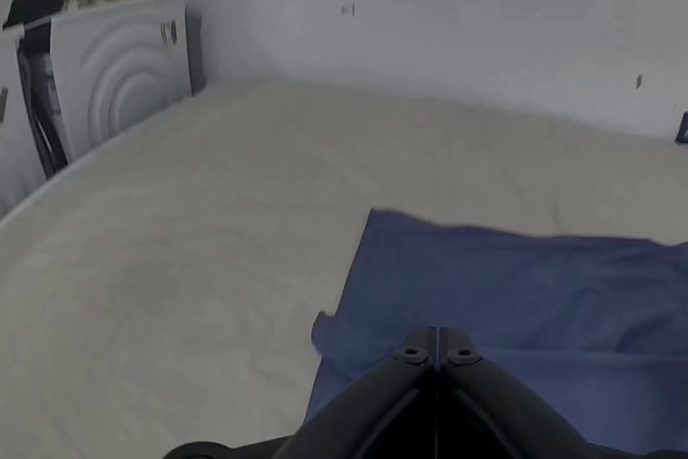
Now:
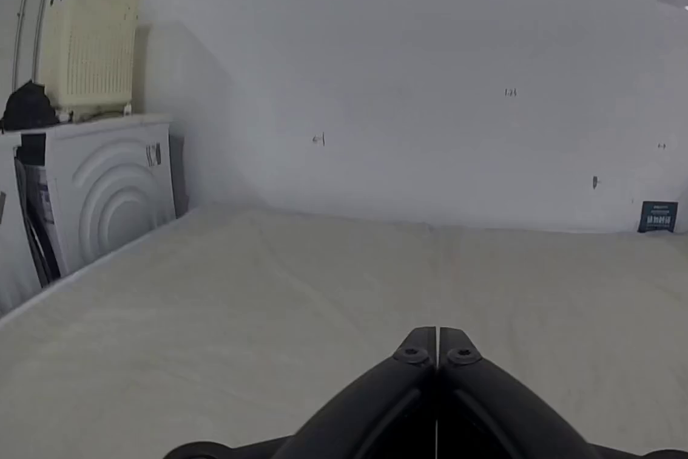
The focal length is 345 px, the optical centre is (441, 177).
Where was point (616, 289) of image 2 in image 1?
[657, 190]
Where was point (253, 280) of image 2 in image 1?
[272, 147]
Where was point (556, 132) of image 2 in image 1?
[604, 22]
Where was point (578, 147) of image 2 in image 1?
[626, 42]
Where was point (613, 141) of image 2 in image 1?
[662, 43]
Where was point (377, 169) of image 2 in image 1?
[410, 42]
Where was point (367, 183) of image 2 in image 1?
[399, 56]
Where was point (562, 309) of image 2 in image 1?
[606, 200]
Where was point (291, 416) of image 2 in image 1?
[310, 293]
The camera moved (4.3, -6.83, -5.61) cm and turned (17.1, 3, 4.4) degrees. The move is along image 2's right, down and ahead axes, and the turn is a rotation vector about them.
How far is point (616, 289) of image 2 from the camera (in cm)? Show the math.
Match in image 1: (657, 190)
Lens distortion: too large to triangulate
Estimated depth ≈ 71.8 cm
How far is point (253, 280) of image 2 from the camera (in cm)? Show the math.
Match in image 1: (272, 147)
Lens distortion: too large to triangulate
Estimated depth ≈ 64.0 cm
